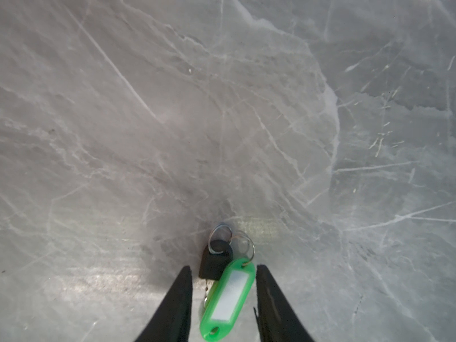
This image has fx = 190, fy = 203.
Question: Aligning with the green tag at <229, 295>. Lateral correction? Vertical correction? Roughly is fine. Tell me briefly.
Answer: That's 0 cm right and 2 cm down.

